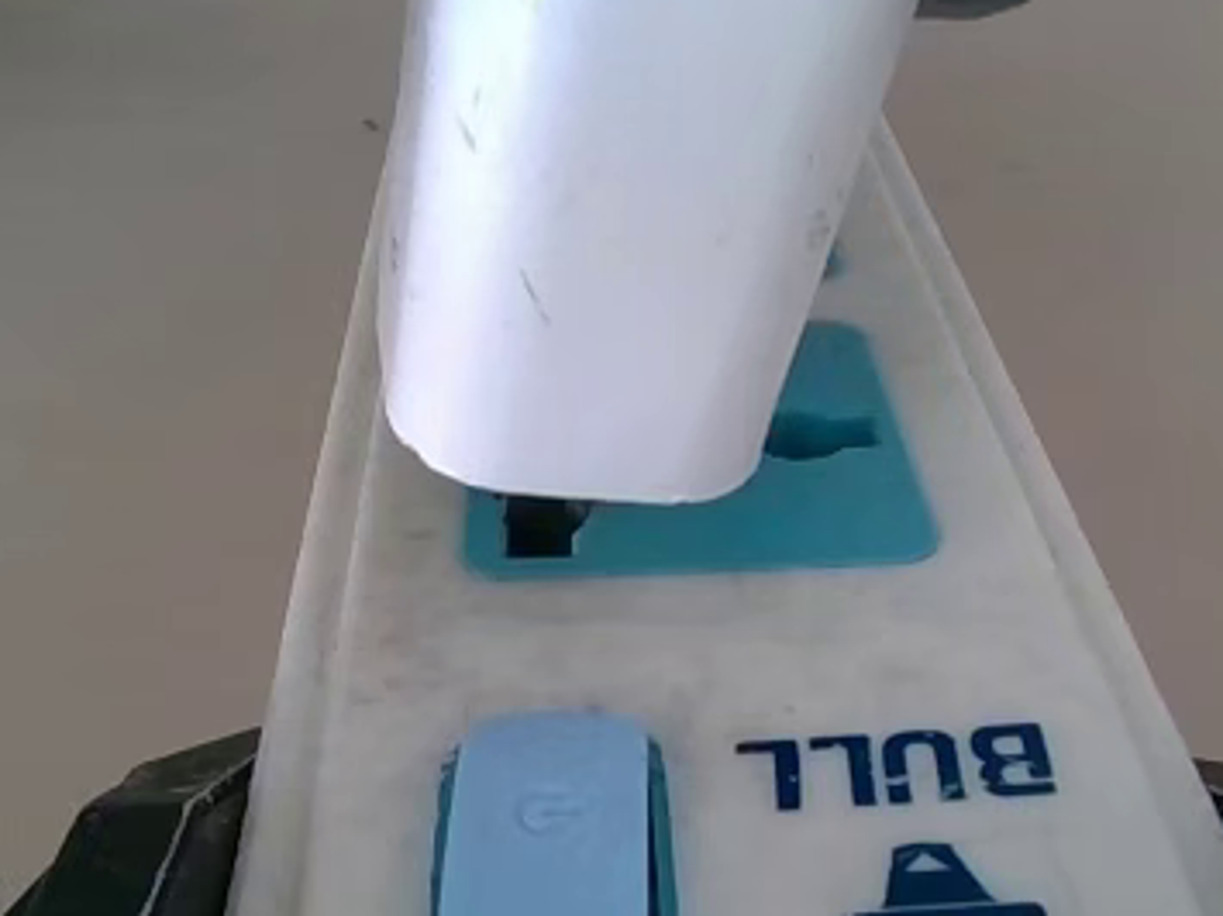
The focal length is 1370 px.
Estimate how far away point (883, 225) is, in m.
0.12
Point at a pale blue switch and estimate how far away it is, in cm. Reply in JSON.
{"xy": [549, 807], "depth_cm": 7.2}
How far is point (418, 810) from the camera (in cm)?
7.6
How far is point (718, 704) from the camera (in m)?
0.08
